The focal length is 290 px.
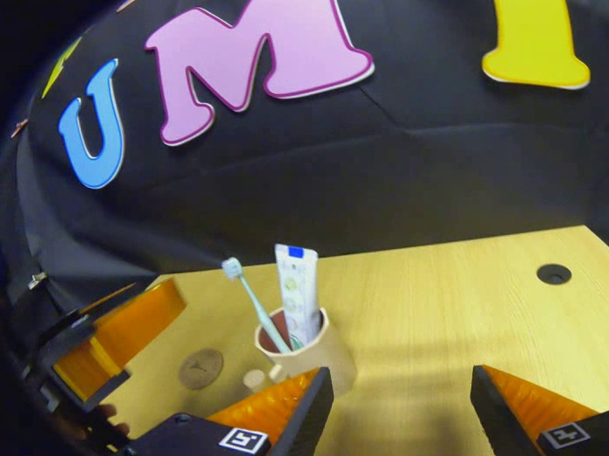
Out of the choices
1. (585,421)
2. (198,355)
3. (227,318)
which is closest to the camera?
(585,421)

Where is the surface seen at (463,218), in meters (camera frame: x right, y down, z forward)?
(0.269, -0.021, 0.420)

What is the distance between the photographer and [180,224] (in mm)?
606

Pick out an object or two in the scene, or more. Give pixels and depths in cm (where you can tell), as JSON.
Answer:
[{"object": "pale green plastic toothbrush", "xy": [255, 305]}, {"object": "beige plastic cup", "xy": [317, 351], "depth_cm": 23.5}, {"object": "small round brown coaster", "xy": [201, 366], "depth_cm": 37.9}, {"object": "light wooden desktop", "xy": [499, 327], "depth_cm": 25.0}, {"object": "upright white toothpaste tube", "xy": [297, 291], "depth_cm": 26.6}]

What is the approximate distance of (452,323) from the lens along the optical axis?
293 millimetres

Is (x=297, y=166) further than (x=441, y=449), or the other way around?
(x=297, y=166)

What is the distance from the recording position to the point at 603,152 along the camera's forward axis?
236 millimetres

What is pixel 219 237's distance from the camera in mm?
608

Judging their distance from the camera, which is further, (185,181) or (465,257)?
(185,181)

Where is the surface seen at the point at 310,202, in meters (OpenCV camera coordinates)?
(0.009, -0.050, 0.482)

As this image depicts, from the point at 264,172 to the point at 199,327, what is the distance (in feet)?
1.124

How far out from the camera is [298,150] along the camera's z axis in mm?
423

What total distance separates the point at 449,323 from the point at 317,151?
13.19 inches

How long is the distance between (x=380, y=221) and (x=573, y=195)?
35.9 centimetres

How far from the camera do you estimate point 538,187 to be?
33.1 centimetres

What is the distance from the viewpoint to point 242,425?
3.25 inches

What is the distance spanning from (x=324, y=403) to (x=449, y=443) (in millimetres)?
162

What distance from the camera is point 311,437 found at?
0.285 feet
